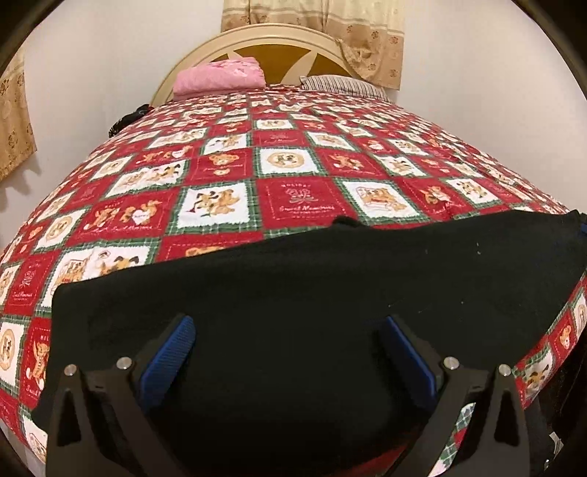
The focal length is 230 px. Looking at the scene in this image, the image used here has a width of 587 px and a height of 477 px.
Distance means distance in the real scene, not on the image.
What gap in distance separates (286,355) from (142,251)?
0.15m

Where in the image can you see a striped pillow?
(341, 86)

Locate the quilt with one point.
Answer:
(286,165)

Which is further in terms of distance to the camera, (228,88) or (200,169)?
(228,88)

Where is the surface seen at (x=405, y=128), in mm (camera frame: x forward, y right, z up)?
(546, 364, 372)

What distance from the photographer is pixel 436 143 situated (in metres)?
0.48

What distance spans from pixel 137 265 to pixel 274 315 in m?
0.13

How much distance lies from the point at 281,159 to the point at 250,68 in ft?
4.17

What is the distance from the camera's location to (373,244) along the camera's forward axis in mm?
181

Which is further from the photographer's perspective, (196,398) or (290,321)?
(290,321)

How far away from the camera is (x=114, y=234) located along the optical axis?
18.9cm

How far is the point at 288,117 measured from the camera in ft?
1.61

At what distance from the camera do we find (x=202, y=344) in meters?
0.12

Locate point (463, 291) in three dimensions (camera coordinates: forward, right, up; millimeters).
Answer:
(148, 153, -35)

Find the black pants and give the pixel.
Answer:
(312, 293)

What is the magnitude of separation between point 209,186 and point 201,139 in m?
0.21

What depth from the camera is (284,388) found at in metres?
0.10

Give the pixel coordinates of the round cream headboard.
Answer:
(271, 40)

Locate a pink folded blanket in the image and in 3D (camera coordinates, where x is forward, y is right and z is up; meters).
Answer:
(219, 76), at (0.987, -0.391, 1.018)

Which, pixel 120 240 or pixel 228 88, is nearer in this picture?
pixel 120 240

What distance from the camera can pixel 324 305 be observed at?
0.470 ft

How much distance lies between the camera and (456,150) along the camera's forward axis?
49.2cm
